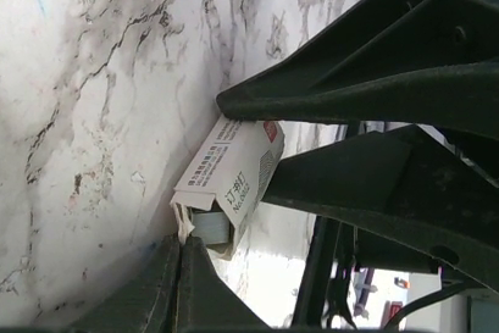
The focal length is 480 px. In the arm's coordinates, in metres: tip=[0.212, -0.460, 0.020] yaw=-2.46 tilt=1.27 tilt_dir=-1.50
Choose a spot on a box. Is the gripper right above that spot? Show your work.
Box: pixel (222, 186)
Where the gripper would land: (164, 246)
Error right in the image ≈ 0.004 m
Error up in the image ≈ 0.018 m
Image right, in the arm's axes = (cos(yaw), sin(yaw)) = (cos(-2.46), sin(-2.46)) = (-0.777, -0.630)
Image up, in the arm's axes = (-sin(yaw), cos(yaw)) = (0.630, -0.777)
Move = error right × image right + error up × image up = 0.004 × (-0.777, -0.630) + 0.018 × (0.630, -0.777) = (0.008, -0.017) m
Goal = tip + move = (0.212, -0.460) + (0.008, -0.017) = (0.220, -0.477) m
Length of the move = √(0.008² + (-0.017)²) = 0.019 m
Lined up (within 0.02 m)? 0.019 < 0.02, so yes
